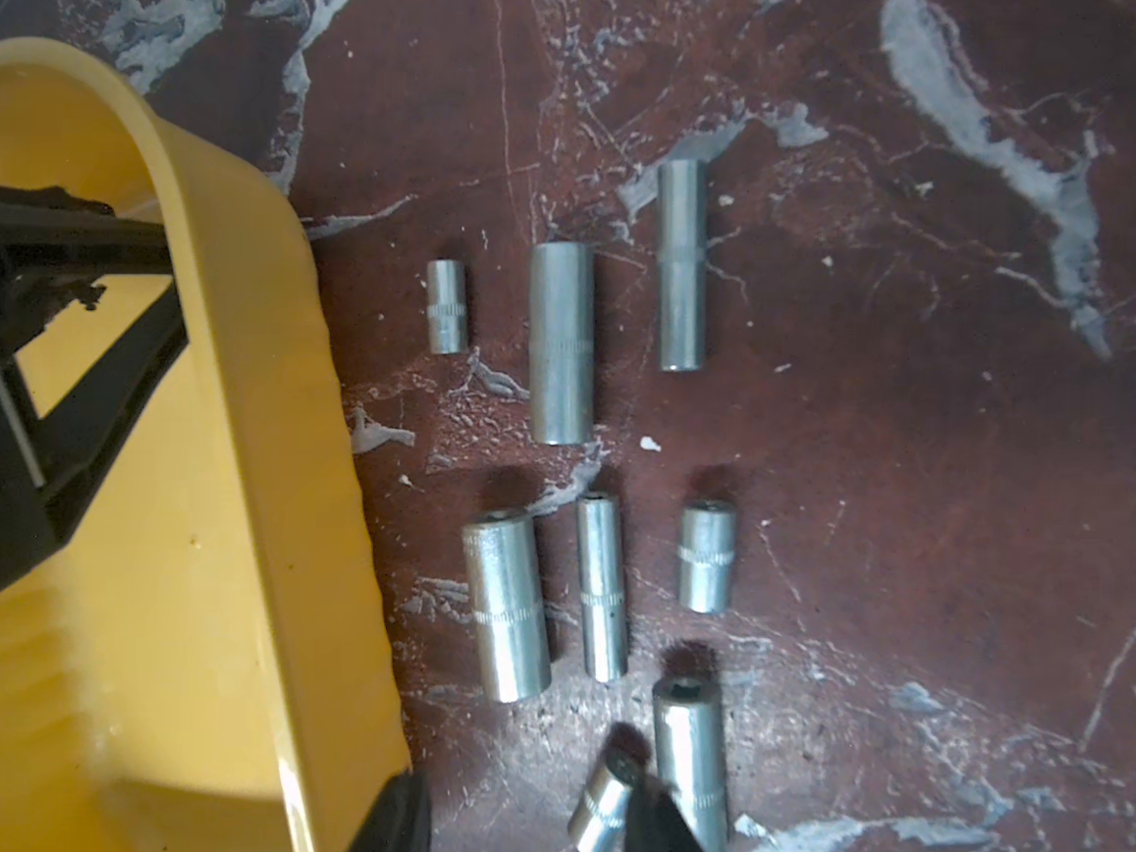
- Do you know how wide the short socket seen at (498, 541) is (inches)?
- ~0.8in
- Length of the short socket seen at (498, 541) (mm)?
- ~49mm
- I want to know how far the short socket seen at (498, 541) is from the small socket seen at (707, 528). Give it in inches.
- ~2.1in
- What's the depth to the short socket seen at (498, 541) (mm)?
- ~178mm
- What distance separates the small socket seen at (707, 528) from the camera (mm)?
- ~164mm
